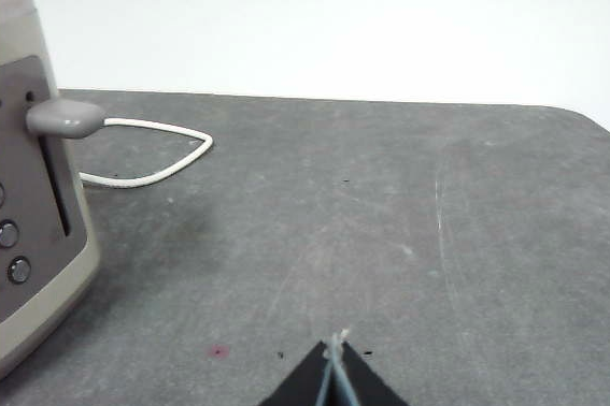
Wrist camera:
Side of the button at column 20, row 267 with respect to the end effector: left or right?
My answer: left.
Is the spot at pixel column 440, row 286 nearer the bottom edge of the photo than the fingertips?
No.
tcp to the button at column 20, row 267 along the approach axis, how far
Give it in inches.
Approx. 4.4in.
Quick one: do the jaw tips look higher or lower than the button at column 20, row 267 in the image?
In the image, the jaw tips appear lower than the button at column 20, row 267.
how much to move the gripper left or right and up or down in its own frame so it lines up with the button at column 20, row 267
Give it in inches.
The sideways and vertical offset from the gripper's axis to the button at column 20, row 267 is 6.3in left and 0.8in down.
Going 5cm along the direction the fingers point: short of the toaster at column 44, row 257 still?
yes
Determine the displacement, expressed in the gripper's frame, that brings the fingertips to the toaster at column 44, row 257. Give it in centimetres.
Move the gripper 15.8cm left, 2.2cm down and 12.8cm forward.
